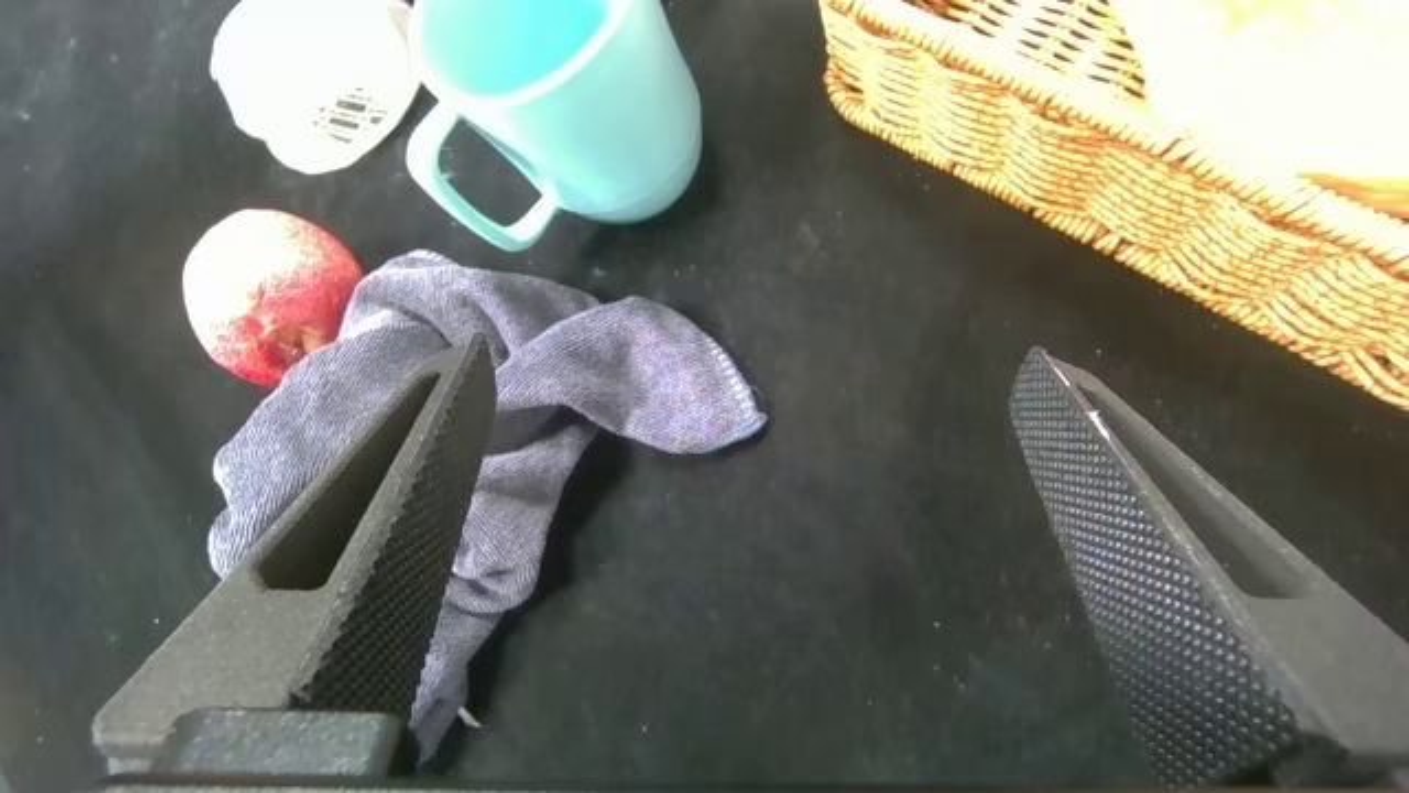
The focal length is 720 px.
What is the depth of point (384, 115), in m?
0.349
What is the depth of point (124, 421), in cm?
35.7
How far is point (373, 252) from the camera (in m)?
0.338
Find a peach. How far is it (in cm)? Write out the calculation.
Location: (271, 296)
Edges: (199, 340), (333, 236)
Apparent size = sqrt((333 - 199)^2 + (340 - 236)^2) = 170 px
Physical size ≈ 6.6 cm
Distance = focal length * physical size / apparent size = 720 * 6.6 / 170 = 28.0 cm
